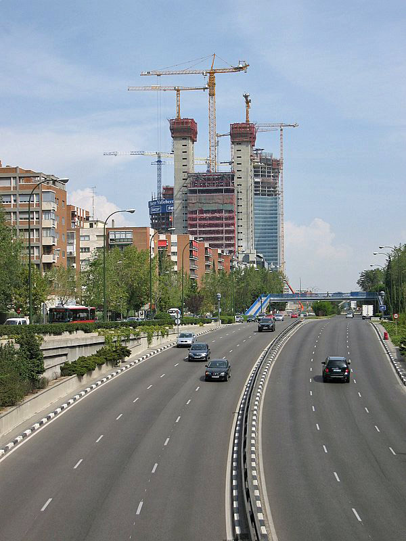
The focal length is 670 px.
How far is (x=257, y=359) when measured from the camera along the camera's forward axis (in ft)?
187

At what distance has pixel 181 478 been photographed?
76.6 ft

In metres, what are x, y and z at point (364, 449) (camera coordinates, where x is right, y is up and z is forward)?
(6.76, -7.49, 28.05)

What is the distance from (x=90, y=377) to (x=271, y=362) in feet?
52.3

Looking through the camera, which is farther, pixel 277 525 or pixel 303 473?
pixel 303 473

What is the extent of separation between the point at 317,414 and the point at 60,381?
16.5 metres

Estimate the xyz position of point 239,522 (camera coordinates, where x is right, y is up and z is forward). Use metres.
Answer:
(1.00, -6.96, 18.50)

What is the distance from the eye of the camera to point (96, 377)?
48625 mm

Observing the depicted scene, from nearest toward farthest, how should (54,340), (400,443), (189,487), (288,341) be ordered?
1. (189,487)
2. (400,443)
3. (54,340)
4. (288,341)

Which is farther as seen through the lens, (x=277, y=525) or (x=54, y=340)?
(x=54, y=340)

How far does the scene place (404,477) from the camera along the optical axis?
23812 mm

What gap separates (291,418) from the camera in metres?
34.5

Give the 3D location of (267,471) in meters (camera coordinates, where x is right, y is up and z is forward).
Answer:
(2.37, -7.38, 24.56)

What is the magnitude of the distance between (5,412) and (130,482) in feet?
36.9

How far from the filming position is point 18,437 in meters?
29.6

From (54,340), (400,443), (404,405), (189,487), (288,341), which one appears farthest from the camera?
(288,341)

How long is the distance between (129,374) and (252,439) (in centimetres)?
2179

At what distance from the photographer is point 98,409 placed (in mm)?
36375

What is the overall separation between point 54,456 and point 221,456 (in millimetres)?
6638

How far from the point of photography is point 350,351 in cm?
6394

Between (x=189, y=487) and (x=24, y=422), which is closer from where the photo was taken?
(x=189, y=487)

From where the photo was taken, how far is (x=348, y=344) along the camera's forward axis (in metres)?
70.4

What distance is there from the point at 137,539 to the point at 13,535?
333 centimetres
